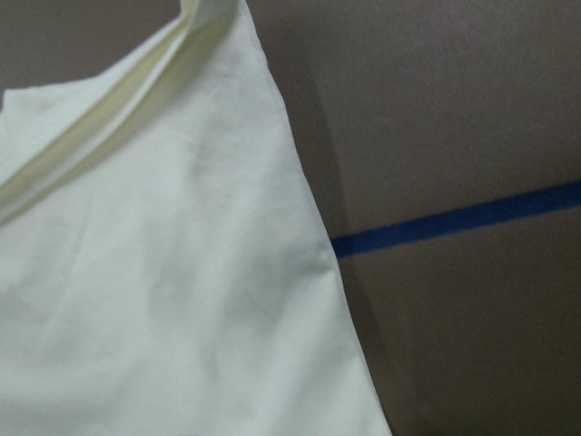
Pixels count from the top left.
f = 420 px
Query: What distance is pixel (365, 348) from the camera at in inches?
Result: 7.4 inches.
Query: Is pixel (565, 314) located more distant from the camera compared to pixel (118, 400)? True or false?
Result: False.
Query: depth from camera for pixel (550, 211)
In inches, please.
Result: 6.7 inches.
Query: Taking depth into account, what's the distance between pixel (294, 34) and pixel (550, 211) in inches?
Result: 5.6 inches.
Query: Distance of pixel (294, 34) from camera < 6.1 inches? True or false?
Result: False.
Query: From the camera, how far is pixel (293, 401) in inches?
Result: 7.6 inches.
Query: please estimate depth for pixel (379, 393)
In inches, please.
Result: 7.3 inches.
